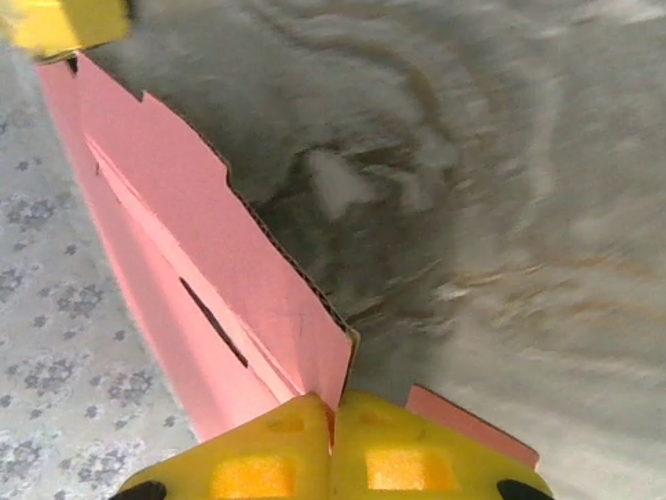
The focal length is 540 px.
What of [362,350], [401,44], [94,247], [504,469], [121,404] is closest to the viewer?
[504,469]

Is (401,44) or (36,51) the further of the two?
(36,51)

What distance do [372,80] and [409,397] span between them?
0.298ft

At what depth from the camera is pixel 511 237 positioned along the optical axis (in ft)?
0.308

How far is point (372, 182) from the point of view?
117 mm

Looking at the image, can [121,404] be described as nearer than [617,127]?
No

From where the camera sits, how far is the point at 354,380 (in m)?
0.178

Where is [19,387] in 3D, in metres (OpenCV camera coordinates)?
(-0.336, 0.148, 0.577)

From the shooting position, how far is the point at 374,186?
4.62 inches

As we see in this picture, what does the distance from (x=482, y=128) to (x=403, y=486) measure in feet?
0.181

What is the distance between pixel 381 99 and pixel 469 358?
60 mm

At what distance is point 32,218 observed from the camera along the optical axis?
61.7 cm

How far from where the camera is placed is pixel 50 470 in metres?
0.572

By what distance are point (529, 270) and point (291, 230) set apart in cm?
8.2

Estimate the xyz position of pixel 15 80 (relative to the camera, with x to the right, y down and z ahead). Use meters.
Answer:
(-0.263, -0.140, 0.431)

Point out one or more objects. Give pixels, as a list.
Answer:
- pink box (193, 261)

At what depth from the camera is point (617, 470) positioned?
0.335ft

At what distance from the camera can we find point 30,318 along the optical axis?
59.5cm
